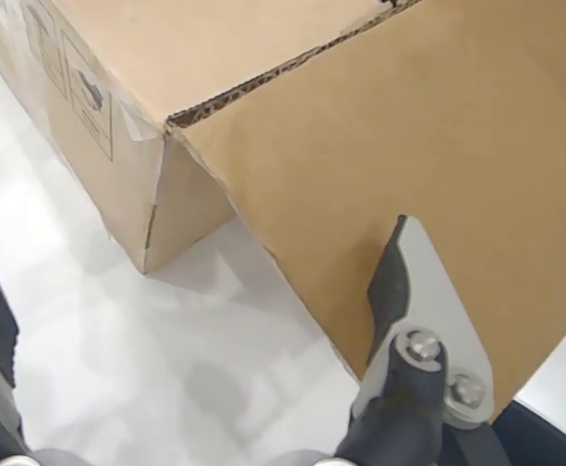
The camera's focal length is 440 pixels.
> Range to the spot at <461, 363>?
The depth is 10.1 cm.
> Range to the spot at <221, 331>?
The depth is 26.9 cm.
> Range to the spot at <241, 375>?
The depth is 26.4 cm.
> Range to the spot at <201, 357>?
The depth is 26.0 cm.
